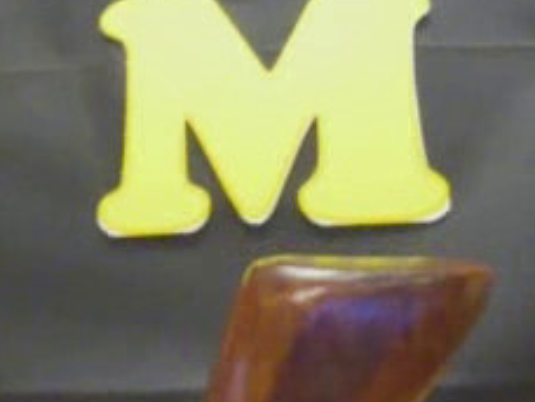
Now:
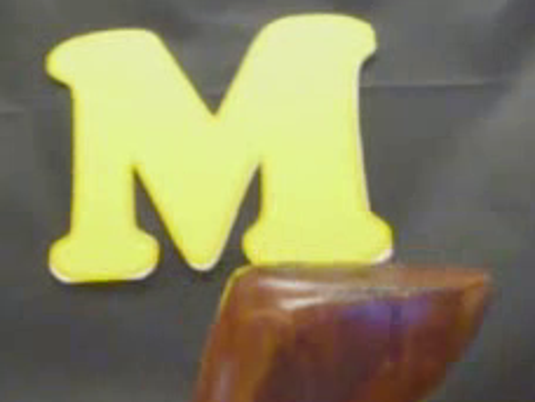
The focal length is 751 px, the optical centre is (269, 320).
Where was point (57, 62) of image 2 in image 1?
[110, 20]
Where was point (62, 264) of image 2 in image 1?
[110, 218]
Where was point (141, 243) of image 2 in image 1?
[194, 197]
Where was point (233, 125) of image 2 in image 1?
[288, 82]
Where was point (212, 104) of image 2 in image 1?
[267, 61]
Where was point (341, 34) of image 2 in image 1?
out of view
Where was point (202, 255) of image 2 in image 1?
[256, 209]
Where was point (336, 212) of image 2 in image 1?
[393, 168]
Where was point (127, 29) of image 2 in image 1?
out of view
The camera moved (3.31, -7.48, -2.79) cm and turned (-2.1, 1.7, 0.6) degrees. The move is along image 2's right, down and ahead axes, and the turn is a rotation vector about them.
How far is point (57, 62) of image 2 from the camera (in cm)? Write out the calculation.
Match in image 1: (110, 20)
Lens distortion: too large to triangulate
Depth by eye ≈ 75.5 cm
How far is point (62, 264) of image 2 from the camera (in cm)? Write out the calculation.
Match in image 1: (110, 218)
Lens distortion: too large to triangulate
Depth by eye ≈ 77.0 cm
